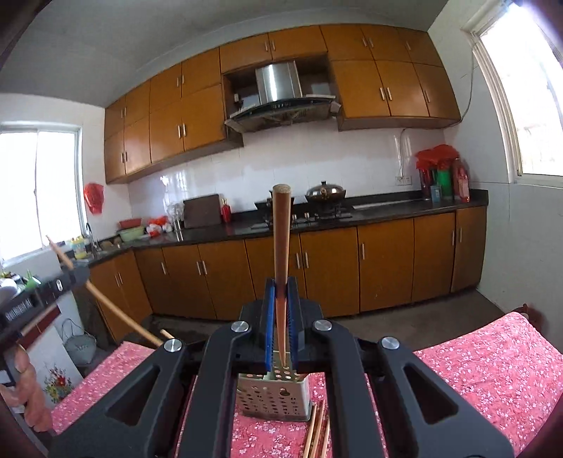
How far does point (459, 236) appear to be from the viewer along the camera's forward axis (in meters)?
1.19

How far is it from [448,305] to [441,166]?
1126mm

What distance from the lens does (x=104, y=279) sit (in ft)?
4.18

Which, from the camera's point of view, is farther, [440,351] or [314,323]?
[440,351]

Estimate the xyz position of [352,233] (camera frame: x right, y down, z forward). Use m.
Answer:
(0.454, 0.025, 1.335)

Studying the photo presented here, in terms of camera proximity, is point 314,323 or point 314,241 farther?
point 314,241

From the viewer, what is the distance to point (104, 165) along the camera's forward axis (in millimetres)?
1791

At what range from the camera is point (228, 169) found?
1960mm

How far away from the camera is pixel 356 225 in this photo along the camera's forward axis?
1.32 meters

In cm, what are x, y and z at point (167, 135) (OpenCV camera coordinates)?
(-100.5, -82.3, 160.8)

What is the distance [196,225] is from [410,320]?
202.4 cm

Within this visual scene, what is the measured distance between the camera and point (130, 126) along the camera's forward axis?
1650mm

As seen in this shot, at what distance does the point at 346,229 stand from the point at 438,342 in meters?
0.98

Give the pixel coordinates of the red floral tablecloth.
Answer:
(493,359)

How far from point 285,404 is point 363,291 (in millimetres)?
1283

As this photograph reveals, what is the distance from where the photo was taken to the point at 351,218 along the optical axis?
1.36 meters

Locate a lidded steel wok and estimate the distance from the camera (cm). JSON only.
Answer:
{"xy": [326, 192], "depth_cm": 148.1}

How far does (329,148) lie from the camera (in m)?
1.78

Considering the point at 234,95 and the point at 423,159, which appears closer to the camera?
the point at 423,159
